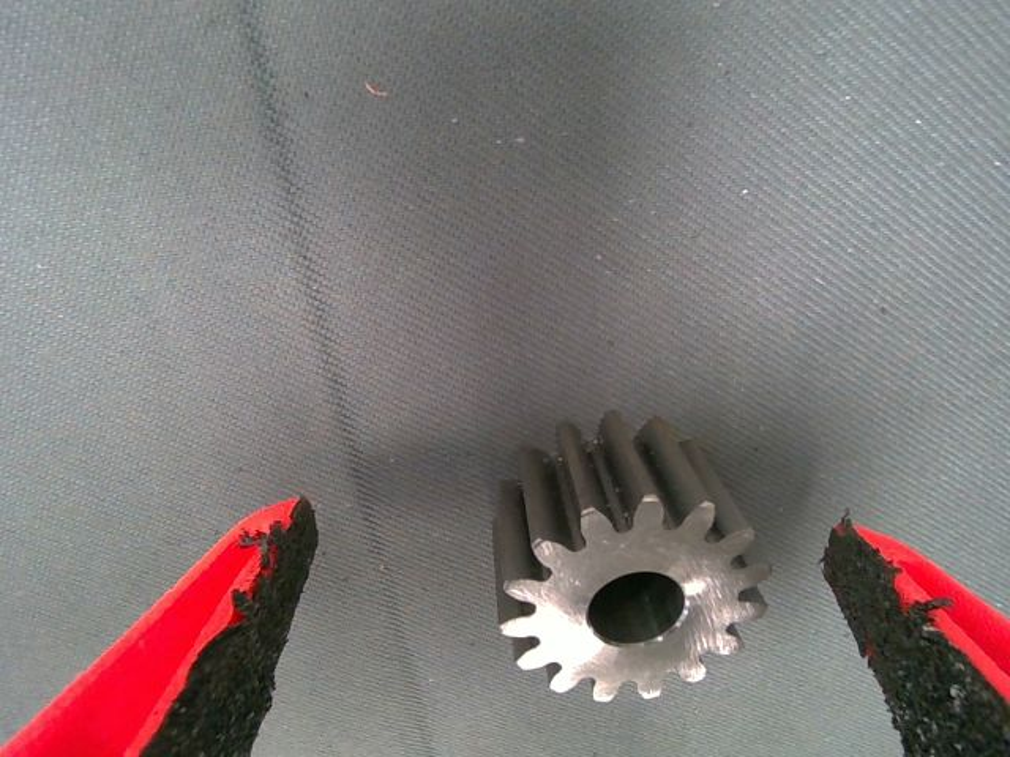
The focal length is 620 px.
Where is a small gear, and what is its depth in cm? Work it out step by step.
Position in the image: (622, 540)
Edge pixels: (499, 615), (733, 503)
Apparent size = √((733 − 499)² + (615 − 503)²) = 259 px
Real size ≈ 3.8 cm
Distance from the camera = focal length × real size / apparent size = 620 × 3.8 / 259 = 9.1 cm
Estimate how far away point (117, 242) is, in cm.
8.8
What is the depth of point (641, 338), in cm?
10.2
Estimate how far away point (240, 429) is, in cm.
10.3
